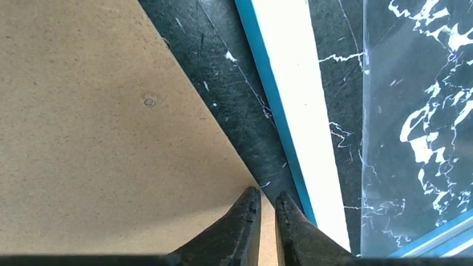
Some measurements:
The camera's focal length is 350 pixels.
[request] Should the end effector go left or right so it's aligned with the brown backing board located at (59,117)? Format: JSON
[reply] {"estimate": "left"}
